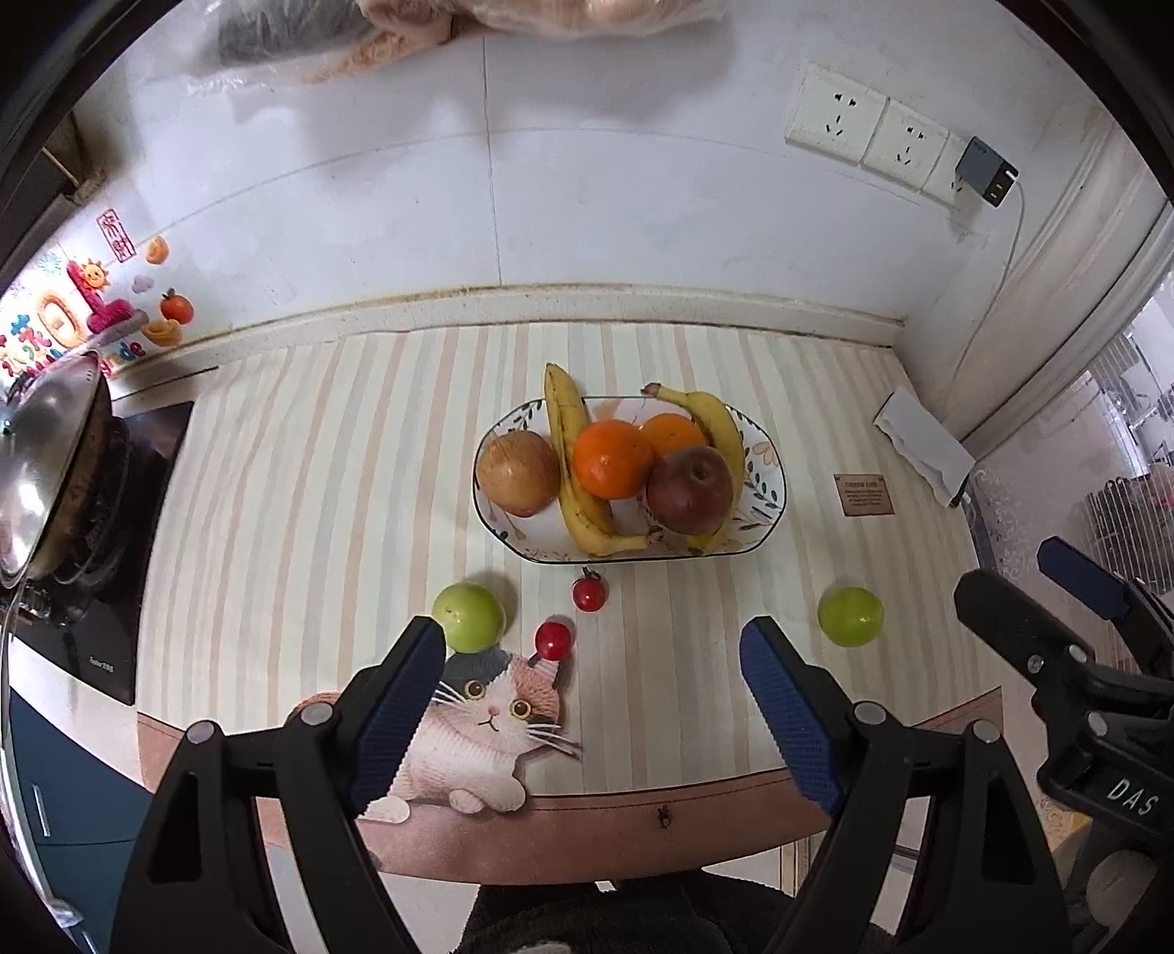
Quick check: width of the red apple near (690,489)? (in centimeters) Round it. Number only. 6
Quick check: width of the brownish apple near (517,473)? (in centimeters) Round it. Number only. 7
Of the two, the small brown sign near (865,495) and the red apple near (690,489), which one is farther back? small brown sign
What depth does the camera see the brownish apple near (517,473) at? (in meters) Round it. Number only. 0.33
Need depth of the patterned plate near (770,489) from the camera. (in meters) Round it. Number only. 0.39
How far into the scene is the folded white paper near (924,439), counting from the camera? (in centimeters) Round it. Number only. 44
